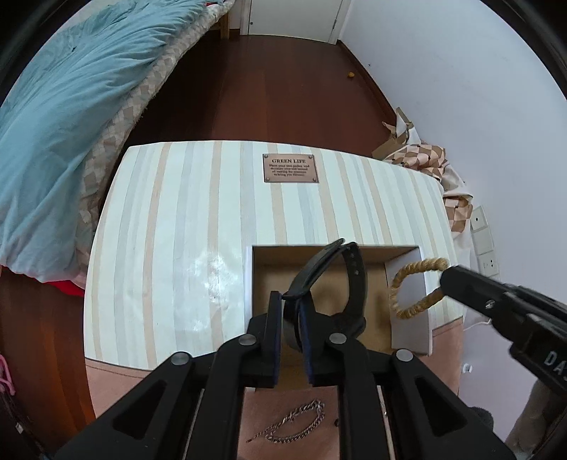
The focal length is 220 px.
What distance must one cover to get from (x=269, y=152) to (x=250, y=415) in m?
0.34

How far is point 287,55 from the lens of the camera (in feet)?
3.99

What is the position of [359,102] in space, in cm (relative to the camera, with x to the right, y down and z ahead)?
(47.0, -86.6, 111.1)

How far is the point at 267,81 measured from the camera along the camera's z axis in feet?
3.42

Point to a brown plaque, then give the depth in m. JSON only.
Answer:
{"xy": [291, 168], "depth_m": 0.290}

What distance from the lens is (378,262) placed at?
0.841 ft

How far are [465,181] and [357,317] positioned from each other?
886 millimetres

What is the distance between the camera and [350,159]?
313 mm

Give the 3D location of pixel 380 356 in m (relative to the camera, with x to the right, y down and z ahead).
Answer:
(0.037, 0.046, 0.071)

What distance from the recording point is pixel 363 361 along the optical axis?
0.06 m

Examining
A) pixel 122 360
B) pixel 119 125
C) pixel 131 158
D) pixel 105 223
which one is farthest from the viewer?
pixel 119 125

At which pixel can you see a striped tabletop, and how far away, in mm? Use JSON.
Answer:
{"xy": [177, 230], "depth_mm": 239}

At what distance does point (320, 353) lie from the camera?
7.5cm

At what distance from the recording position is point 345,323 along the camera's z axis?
4.86 inches

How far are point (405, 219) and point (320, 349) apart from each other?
0.29 m

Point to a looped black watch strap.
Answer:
(351,283)

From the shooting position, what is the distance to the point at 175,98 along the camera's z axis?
903 mm

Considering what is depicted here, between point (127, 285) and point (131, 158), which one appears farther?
point (131, 158)

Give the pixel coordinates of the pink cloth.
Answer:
[117, 382]

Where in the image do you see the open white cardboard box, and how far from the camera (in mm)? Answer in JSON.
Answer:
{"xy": [248, 283], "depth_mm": 169}

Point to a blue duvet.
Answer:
[71, 106]

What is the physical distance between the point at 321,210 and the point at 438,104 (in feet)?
3.15

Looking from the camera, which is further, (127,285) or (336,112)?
(336,112)
